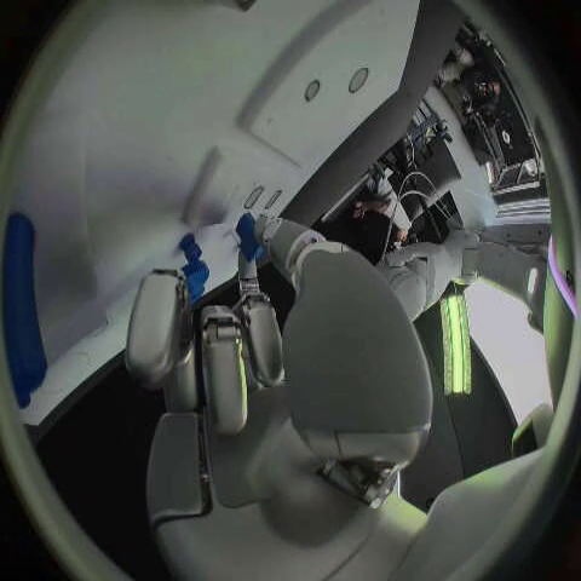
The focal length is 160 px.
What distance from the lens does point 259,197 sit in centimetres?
15.1

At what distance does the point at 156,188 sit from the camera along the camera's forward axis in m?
0.064

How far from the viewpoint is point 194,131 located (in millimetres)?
57

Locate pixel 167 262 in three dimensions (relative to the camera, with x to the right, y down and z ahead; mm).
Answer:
(-101, -19, 120)

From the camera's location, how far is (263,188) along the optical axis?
0.464 feet

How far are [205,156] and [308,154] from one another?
0.110m

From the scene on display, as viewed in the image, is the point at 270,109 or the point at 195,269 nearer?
the point at 270,109

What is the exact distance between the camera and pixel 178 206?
0.283 ft

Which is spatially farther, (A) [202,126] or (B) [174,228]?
(B) [174,228]

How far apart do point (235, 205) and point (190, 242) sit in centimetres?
4.6

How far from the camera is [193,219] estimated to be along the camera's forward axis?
102 mm

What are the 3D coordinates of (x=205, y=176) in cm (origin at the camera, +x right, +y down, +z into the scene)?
(-4.8, -5.6, 8.4)

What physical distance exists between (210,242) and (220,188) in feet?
0.232

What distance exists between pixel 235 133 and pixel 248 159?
0.079 feet

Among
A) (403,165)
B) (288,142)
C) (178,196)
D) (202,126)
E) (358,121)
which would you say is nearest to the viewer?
(202,126)

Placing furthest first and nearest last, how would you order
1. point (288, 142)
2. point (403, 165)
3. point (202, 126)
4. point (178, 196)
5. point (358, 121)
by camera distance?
1. point (403, 165)
2. point (358, 121)
3. point (288, 142)
4. point (178, 196)
5. point (202, 126)

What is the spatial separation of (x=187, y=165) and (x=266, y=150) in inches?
2.35

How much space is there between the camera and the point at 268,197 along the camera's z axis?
0.165m

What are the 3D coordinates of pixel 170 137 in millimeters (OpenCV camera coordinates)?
(-51, -54, 50)

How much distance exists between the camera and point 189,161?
6.8 centimetres

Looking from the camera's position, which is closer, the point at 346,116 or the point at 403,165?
the point at 346,116

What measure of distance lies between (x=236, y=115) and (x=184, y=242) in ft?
0.293

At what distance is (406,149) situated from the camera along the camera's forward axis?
0.464 meters
